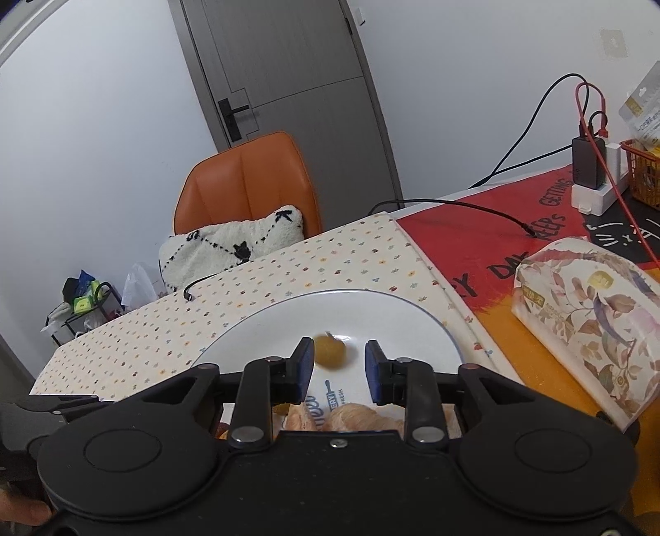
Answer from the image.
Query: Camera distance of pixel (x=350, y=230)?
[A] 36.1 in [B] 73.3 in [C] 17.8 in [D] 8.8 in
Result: [C]
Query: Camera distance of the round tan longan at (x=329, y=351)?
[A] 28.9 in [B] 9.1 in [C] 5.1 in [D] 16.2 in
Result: [B]
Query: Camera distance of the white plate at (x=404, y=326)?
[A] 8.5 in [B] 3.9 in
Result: [A]
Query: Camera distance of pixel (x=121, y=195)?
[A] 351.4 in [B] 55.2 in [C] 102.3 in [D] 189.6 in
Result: [B]
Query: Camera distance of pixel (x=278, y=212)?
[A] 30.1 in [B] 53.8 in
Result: [A]
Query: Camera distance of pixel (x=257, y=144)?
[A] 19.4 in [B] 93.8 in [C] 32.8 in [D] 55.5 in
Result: [C]
